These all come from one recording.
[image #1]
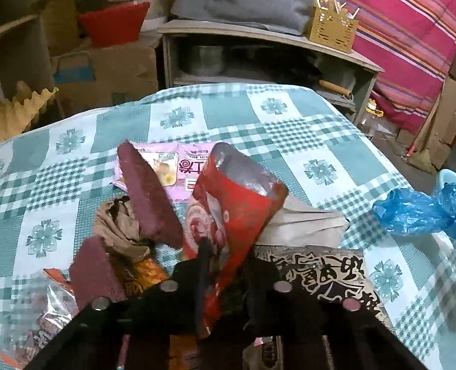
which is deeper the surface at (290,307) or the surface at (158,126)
the surface at (158,126)
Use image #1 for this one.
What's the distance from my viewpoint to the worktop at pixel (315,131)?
12.5 inches
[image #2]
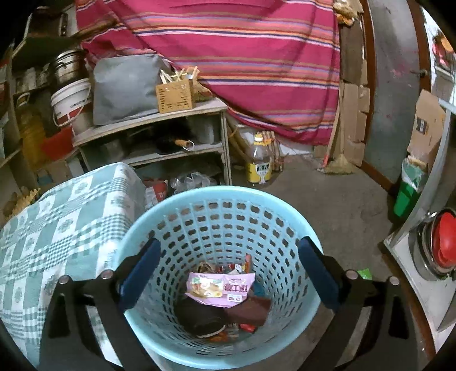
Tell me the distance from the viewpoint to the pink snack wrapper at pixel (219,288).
10.7 inches
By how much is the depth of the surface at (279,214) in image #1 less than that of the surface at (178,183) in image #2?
28.9 inches
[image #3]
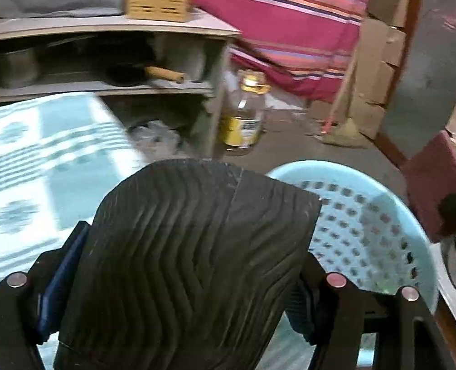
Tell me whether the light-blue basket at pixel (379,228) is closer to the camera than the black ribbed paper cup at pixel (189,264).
nope
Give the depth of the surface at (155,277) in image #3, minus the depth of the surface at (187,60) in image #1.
-24.8 inches
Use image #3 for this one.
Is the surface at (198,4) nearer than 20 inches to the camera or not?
nope
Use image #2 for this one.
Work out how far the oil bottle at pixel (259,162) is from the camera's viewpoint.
40.3 inches
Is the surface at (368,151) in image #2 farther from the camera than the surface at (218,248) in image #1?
yep
